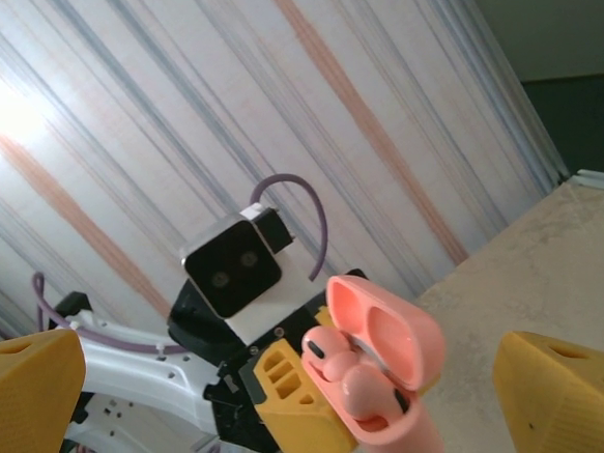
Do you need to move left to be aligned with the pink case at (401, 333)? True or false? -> False
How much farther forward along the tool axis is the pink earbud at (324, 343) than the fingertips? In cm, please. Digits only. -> 3.5
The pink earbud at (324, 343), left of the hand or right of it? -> right
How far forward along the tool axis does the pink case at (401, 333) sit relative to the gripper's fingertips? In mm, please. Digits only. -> 20
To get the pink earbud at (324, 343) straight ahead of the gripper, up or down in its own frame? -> down
